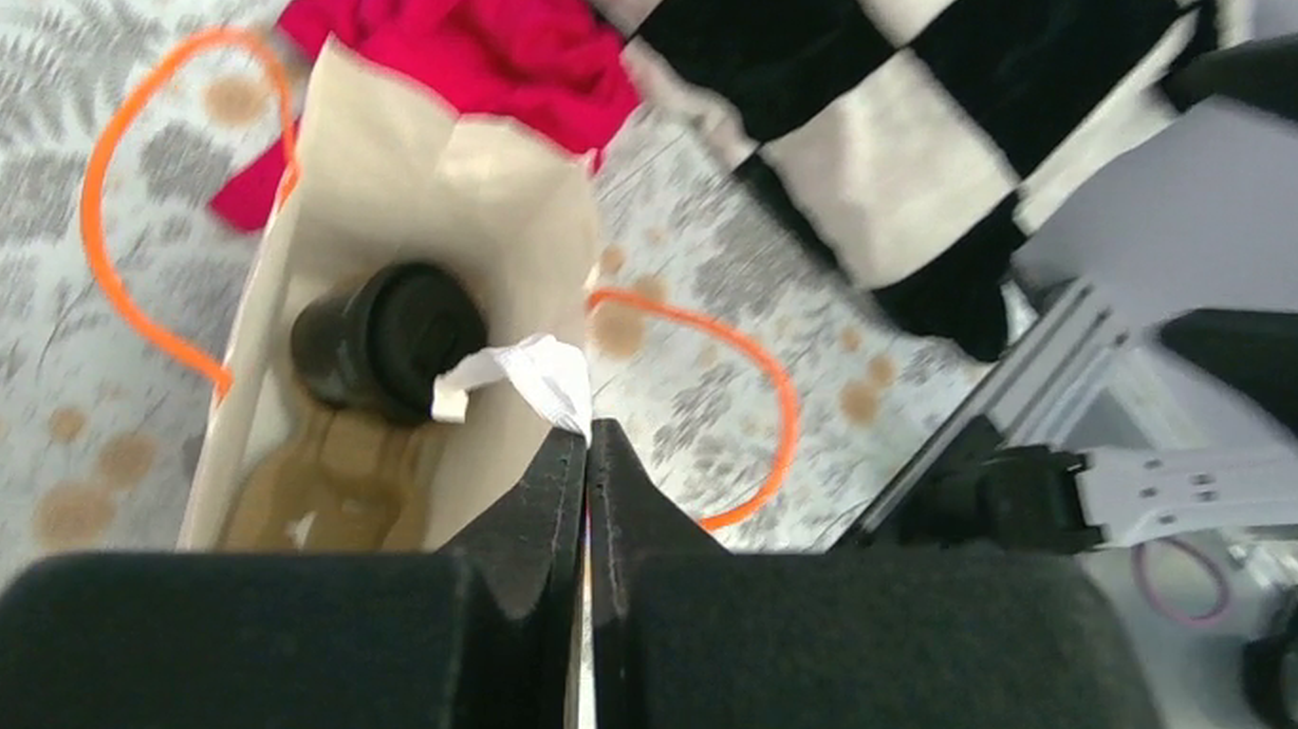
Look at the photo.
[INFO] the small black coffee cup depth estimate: 42 cm.
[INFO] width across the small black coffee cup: 12 cm.
